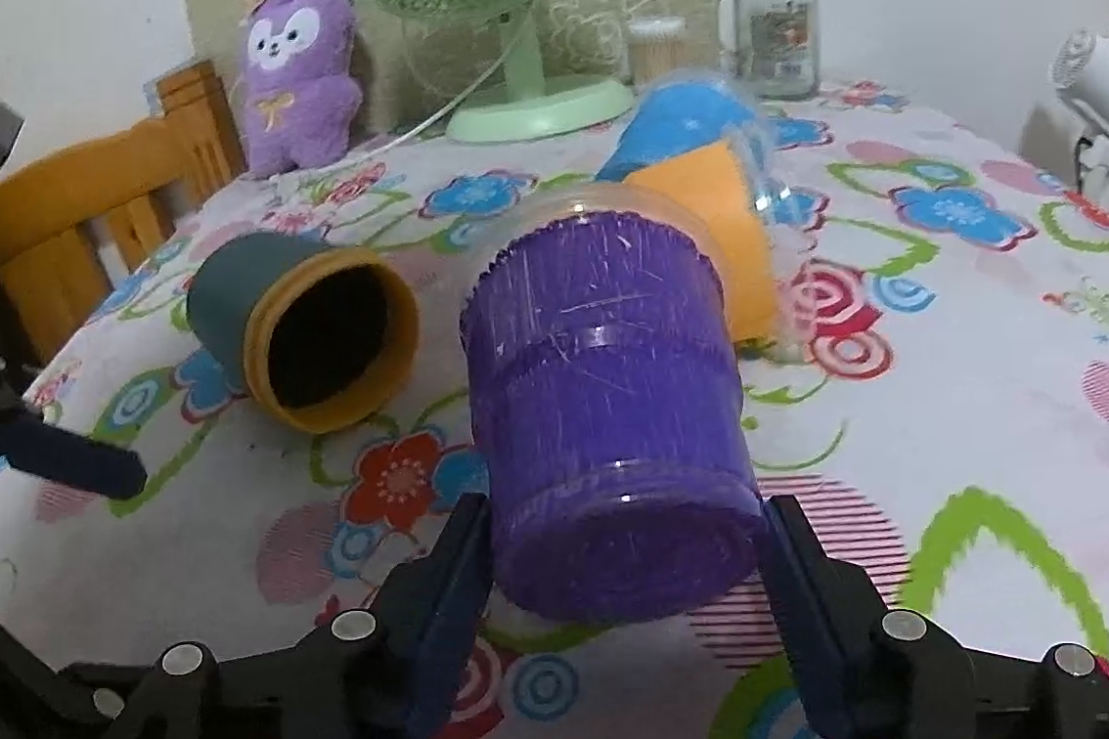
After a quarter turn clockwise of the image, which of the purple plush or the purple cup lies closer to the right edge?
the purple plush
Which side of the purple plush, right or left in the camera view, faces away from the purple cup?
left
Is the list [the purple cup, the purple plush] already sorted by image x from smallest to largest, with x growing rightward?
no
